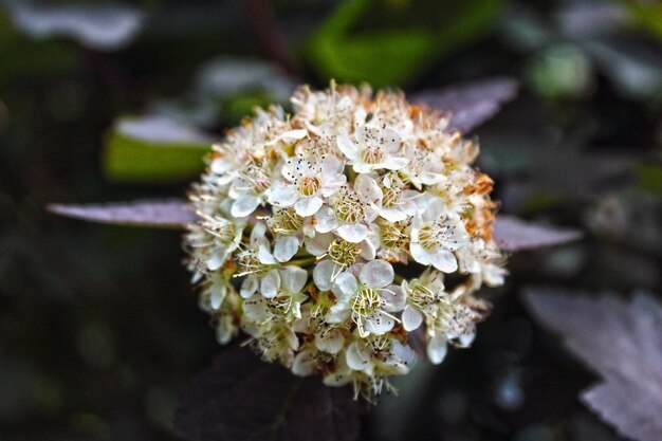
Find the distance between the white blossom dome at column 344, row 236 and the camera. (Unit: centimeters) 15.8 cm
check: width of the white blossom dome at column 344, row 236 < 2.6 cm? nope
